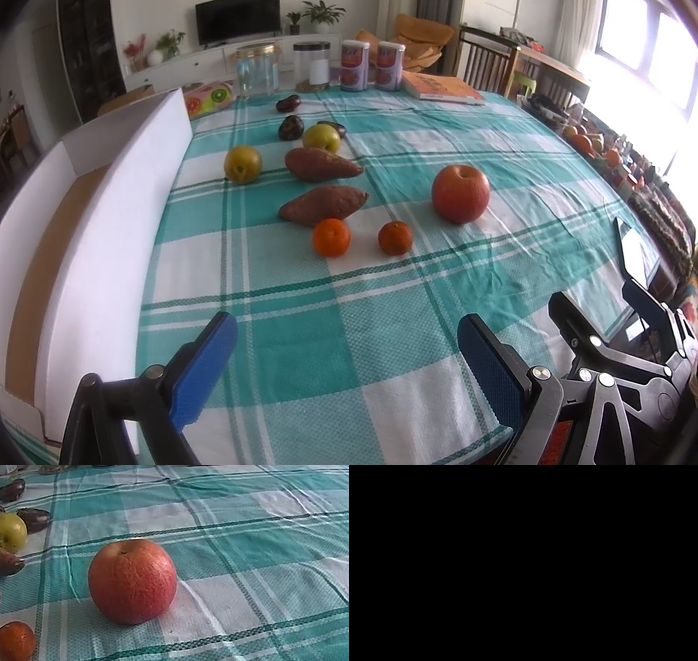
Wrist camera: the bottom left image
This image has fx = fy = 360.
Compute the depth of the red apple at (133, 582) in camera coordinates. Tell me briefly.
Roughly 24.8 cm.
Compared to 3 cm, is the red apple at (133, 582) wider? Return a boolean.
True
